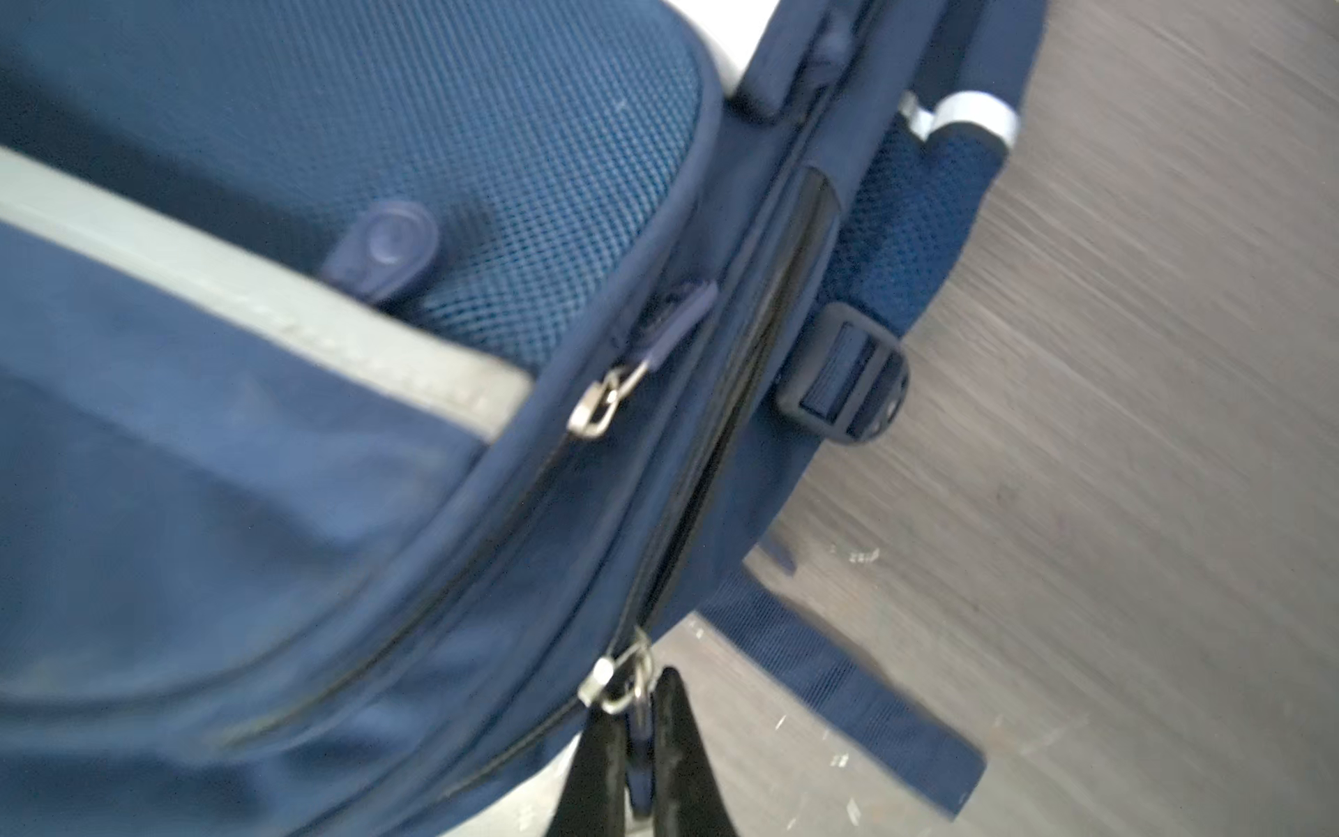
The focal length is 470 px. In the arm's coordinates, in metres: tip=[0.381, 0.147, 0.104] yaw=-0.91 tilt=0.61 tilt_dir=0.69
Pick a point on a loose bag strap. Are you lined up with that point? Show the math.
Loose bag strap: at (841, 689)
Going straight down, the gripper lands at: (647, 590)
Error right in the image: about 0.075 m
Error up in the image: about -0.034 m
Image right, in the arm's axes = (cos(yaw), sin(yaw)) = (cos(-0.91), sin(-0.91)) = (0.614, -0.790)
Image up, in the arm's axes = (-sin(yaw), cos(yaw)) = (0.790, 0.614)
Move = error right * image right + error up * image up = 0.075 * (0.614, -0.790) + (-0.034) * (0.790, 0.614) = (0.019, -0.080) m
New position = tip + move = (0.381, 0.147) + (0.019, -0.080) = (0.400, 0.067) m
Length of the move = sqrt(0.019^2 + (-0.080)^2) = 0.082 m
Lined up (within 0.02 m)? 0.082 >= 0.02, so no
